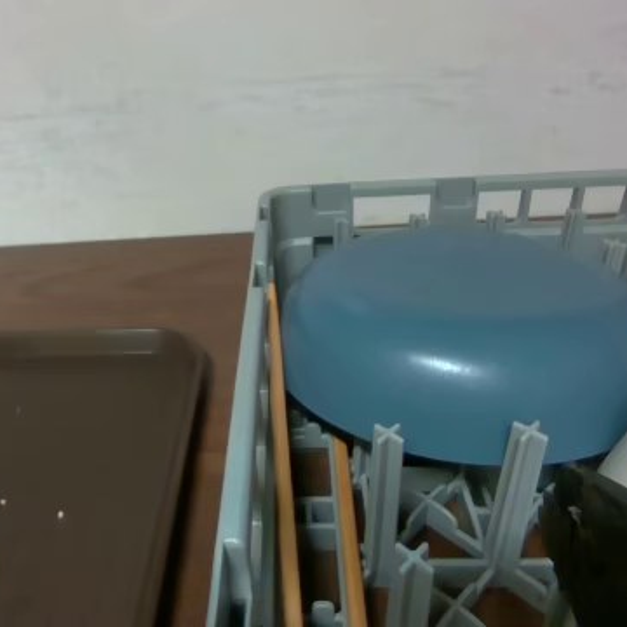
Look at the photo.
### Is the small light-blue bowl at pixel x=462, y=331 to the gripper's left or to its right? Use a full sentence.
With respect to the fingers, the small light-blue bowl is located on the right.

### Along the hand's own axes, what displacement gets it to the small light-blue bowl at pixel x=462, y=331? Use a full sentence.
The fingertips will meet the small light-blue bowl at pixel x=462, y=331 after a gripper-frame move of 3.4 inches right, 1.5 inches down and 5.7 inches forward.

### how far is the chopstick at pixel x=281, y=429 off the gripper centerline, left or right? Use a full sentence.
Lining my fingers up with the chopstick at pixel x=281, y=429 takes a sideways move of 0.4 inches right.

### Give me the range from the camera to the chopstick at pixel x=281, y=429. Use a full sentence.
From the viewpoint of this photo, the chopstick at pixel x=281, y=429 is 10.3 inches away.

